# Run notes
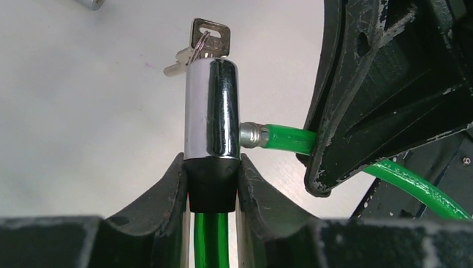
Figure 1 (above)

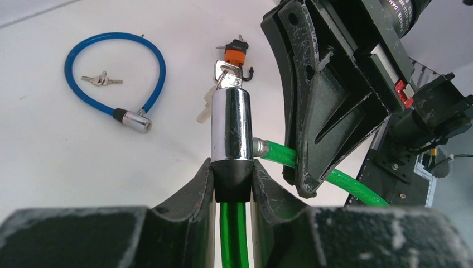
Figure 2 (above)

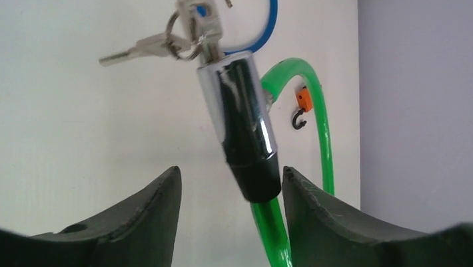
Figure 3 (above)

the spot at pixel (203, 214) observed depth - 37.8 cm
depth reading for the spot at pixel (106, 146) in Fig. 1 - 27.4 cm
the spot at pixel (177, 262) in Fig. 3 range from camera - 34.5 cm
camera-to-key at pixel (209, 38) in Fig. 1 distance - 13.6 cm
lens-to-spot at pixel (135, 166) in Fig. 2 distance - 36.4 cm
